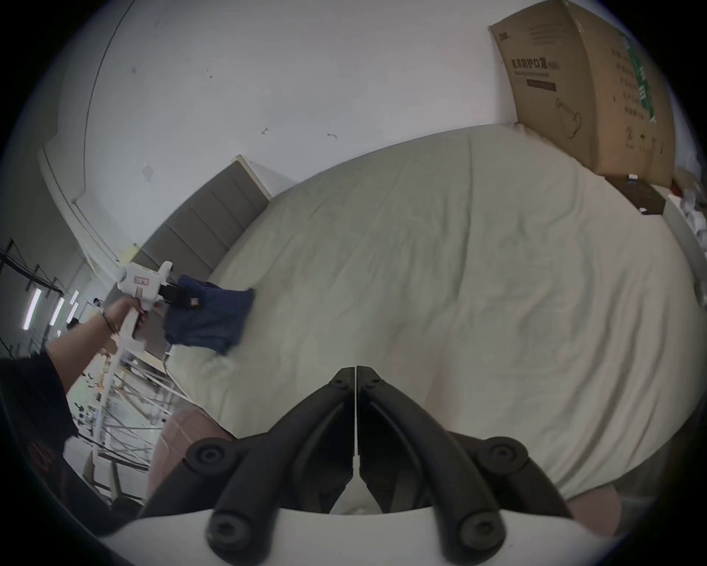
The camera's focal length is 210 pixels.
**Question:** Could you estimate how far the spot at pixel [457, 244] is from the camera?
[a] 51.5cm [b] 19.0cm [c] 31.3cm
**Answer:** c

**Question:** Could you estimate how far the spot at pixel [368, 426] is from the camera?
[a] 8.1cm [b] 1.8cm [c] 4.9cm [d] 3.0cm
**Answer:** a

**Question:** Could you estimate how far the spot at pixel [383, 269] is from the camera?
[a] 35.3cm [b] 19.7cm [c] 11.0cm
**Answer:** a

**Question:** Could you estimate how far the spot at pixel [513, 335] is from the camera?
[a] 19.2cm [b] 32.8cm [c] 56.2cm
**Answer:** a

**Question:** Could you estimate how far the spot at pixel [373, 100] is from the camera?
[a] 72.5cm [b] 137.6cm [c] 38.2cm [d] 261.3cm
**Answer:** a

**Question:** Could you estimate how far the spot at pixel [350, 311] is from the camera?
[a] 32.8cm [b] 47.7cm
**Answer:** a

